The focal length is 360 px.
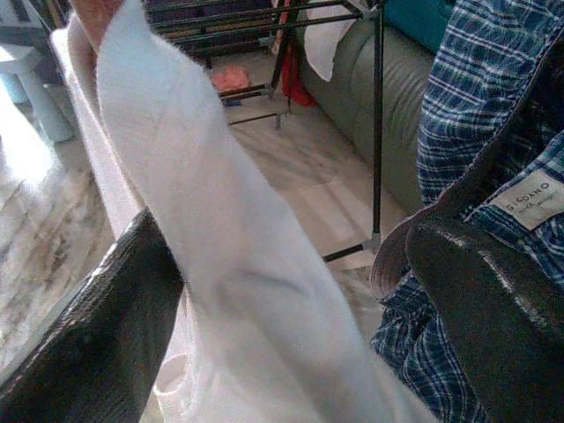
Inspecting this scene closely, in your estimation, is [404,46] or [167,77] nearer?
[167,77]

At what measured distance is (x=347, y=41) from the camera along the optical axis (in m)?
0.924

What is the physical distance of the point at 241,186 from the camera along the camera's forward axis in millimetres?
72

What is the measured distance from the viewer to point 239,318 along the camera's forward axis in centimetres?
8.2

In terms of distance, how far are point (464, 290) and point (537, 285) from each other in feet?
0.053

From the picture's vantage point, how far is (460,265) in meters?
0.081

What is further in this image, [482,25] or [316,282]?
[482,25]

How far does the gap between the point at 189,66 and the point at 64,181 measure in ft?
3.857

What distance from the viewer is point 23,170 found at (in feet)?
3.568

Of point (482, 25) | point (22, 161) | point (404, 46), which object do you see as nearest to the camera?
point (482, 25)

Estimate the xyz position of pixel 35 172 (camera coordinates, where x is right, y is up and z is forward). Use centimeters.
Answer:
(-75.2, 11.9, 108.2)

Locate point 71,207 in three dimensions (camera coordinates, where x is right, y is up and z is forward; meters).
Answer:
(-0.592, 0.011, 0.997)

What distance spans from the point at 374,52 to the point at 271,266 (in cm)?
75.8

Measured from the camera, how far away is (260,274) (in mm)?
77

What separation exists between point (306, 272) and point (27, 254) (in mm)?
1059

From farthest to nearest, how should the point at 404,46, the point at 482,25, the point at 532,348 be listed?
the point at 404,46
the point at 482,25
the point at 532,348

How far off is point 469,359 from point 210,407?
0.258 ft

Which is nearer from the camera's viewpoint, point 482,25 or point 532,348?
point 532,348

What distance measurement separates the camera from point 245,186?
0.237 feet

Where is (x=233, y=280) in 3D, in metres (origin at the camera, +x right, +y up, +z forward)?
(-0.011, -0.015, 0.077)

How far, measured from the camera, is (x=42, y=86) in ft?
3.447

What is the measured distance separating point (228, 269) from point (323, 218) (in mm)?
923

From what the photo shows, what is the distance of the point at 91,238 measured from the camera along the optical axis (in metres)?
0.934
